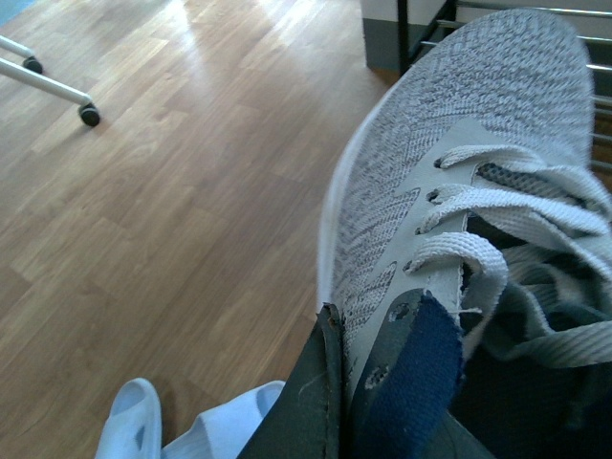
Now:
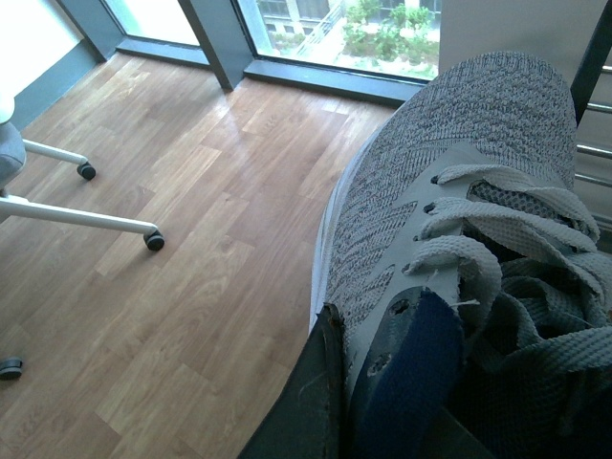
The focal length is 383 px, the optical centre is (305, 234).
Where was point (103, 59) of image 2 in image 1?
hidden
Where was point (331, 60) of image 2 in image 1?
hidden
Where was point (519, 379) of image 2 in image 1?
on the gripper
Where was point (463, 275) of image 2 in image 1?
on the gripper
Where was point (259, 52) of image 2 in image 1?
hidden
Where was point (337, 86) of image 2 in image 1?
hidden
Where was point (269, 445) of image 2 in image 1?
on the gripper
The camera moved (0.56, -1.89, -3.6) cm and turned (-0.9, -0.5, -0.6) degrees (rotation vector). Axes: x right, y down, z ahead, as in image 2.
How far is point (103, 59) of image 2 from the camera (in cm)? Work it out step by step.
Match in image 1: hidden, so can't triangulate
Depth ≈ 175.5 cm
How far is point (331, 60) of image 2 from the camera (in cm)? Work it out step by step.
Match in image 1: hidden, so can't triangulate
Depth ≈ 127.0 cm
